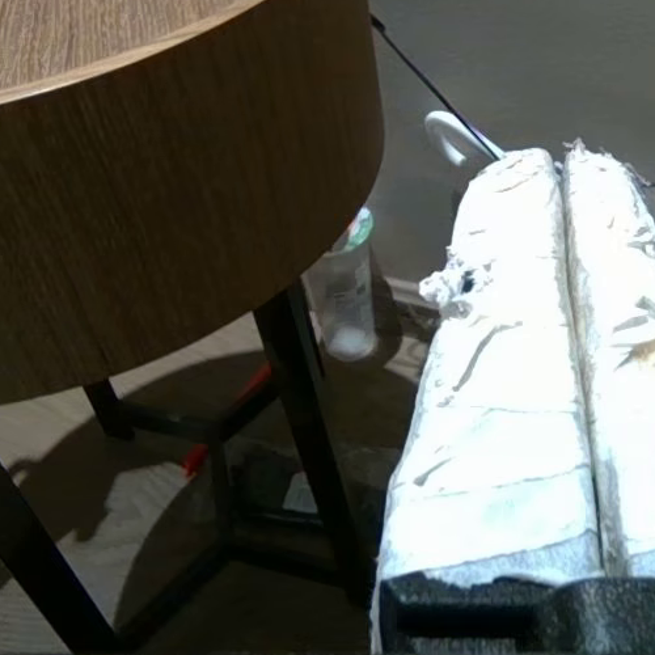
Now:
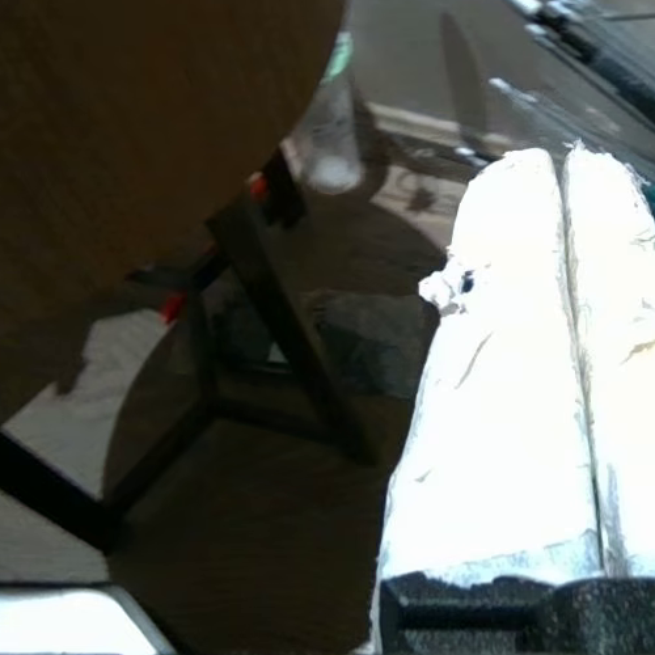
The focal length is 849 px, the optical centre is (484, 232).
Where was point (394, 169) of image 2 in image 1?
[406, 339]
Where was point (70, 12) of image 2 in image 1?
[197, 116]
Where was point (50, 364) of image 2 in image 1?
[72, 512]
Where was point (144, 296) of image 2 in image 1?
[169, 447]
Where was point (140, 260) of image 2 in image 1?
[212, 327]
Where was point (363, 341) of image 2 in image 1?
[371, 491]
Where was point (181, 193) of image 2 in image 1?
[250, 273]
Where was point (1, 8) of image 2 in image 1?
[155, 107]
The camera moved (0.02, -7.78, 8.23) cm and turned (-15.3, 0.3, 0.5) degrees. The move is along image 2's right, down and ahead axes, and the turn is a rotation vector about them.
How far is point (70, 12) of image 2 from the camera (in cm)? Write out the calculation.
In image 1: (197, 116)
Lens distortion: small
Without the rotation = (197, 116) rotated by (15.3, -0.3, -0.5) degrees = (168, -127)
Disparity in y = -127 - 12 = -139 px
Pixels from centre = -127 - 232 = -359 px
Depth = (focal length * move down - pixels from centre * move ahead) / disparity = (849 * (-7.78) - (-359) * 8.23) / (-139) = (-6605.22 - (-2954.57)) / (-139) = -3650.65 / (-139) = 26.3 cm
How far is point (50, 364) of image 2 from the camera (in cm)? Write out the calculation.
In image 1: (72, 512)
Lens distortion: small
Without the rotation = (72, 512) rotated by (15.3, -0.3, -0.5) degrees = (88, 280)
Disparity in y = 280 - 364 = -84 px
Pixels from centre = 280 - 232 = 48 px
Depth = (focal length * move down - pixels from centre * move ahead) / disparity = (849 * (-7.78) - 48 * 8.23) / (-84) = (-6605.22 - 395.04) / (-84) = -7000.26 / (-84) = 83.3 cm
